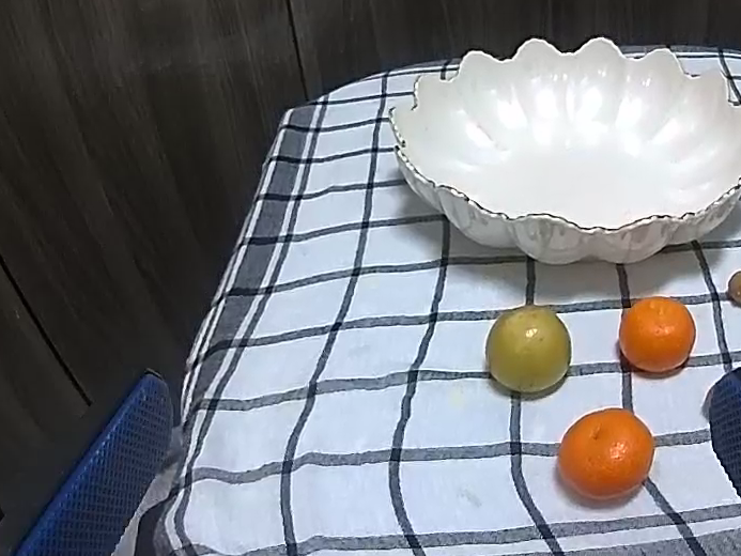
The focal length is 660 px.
which way does the checked cloth at x=406, y=527 need to move to get to the yellow-green fruit at x=526, y=351? left or right? -> Right.
Which way across the photo must the checked cloth at x=406, y=527 be dragged so that it reaches the empty white scalloped bowl at x=577, y=153? Answer right or left. -> Right.
If a person carried the yellow-green fruit at x=526, y=351 to the empty white scalloped bowl at x=577, y=153, would they be moving it farther from the camera or closer to the camera? -> Farther.
The empty white scalloped bowl at x=577, y=153 won't move. To reach it, does the yellow-green fruit at x=526, y=351 go up or down in the image? -> Up.
To reach the empty white scalloped bowl at x=577, y=153, which is stationary, would the checked cloth at x=406, y=527 move closer to the camera or farther from the camera? -> Farther.
From what you can see, is the yellow-green fruit at x=526, y=351 narrow enough to fit between fingers opened to 0.02m? -> No.
Which direction in the image, down or up, should the empty white scalloped bowl at x=577, y=153 be moved toward the checked cloth at x=406, y=527? -> Down.
